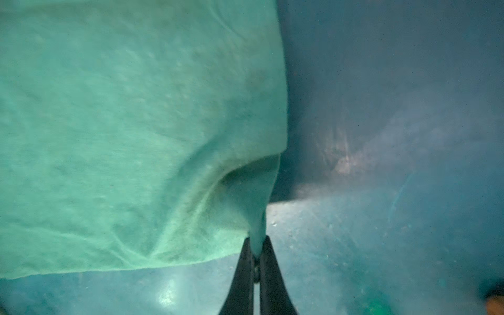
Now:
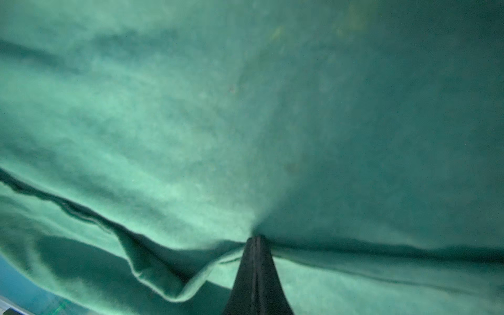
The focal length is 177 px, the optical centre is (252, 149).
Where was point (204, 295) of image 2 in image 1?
out of view
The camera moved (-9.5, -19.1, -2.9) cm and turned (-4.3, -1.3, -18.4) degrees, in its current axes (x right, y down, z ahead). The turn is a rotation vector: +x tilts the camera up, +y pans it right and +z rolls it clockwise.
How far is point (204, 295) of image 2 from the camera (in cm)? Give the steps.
In image 1: out of view, so can't triangulate
Depth by eye ≈ 12.7 cm
